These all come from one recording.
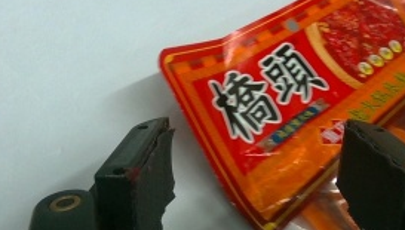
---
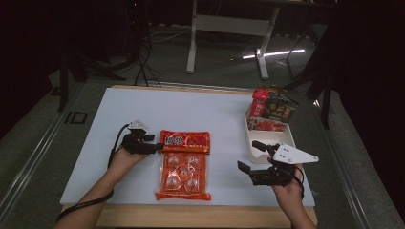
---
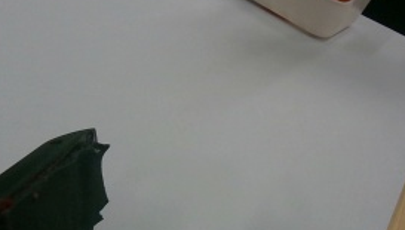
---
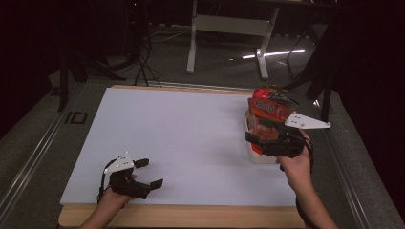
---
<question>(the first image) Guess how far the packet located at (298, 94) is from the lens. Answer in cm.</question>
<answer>Somewhere near 15.9 centimetres.</answer>
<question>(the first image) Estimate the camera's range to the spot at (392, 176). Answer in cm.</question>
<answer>Maybe 7.3 centimetres.</answer>
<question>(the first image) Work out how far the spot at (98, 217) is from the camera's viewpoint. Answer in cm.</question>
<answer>The depth is 6.8 centimetres.</answer>
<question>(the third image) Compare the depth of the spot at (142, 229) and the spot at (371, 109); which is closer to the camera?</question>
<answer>The spot at (142, 229) is closer.</answer>
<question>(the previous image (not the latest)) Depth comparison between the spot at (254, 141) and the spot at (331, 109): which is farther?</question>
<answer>the spot at (331, 109)</answer>
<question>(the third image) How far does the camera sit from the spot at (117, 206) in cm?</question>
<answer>Close to 16.9 centimetres.</answer>
